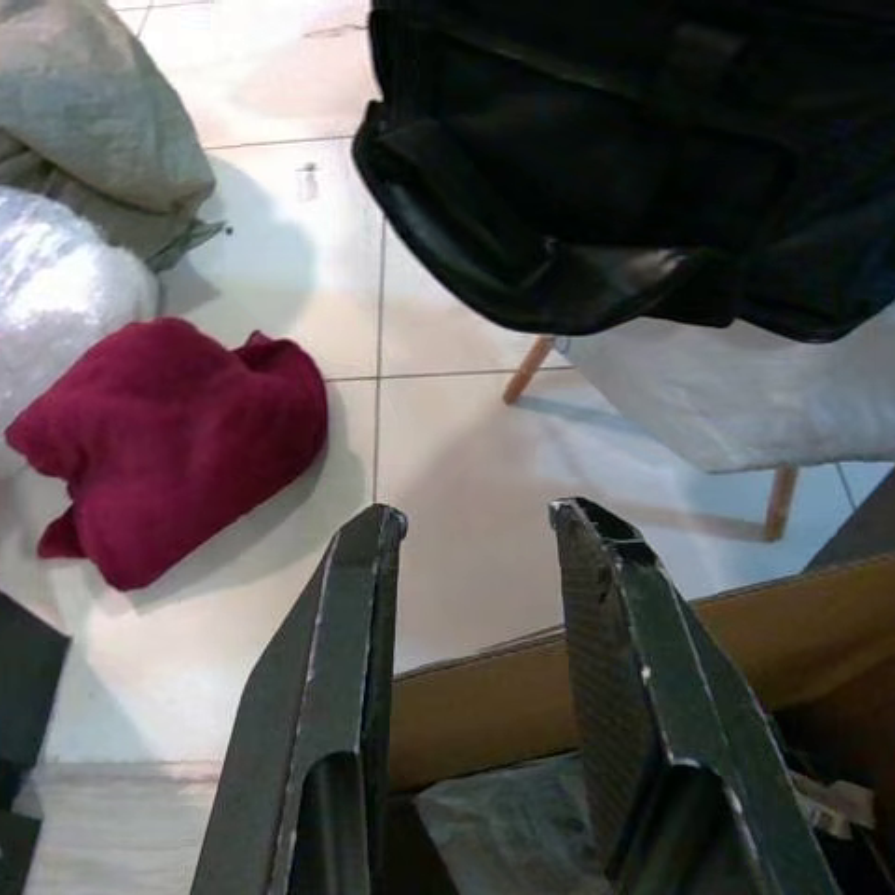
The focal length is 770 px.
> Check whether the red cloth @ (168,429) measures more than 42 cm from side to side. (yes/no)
no
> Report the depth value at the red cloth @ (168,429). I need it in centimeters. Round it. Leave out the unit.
82
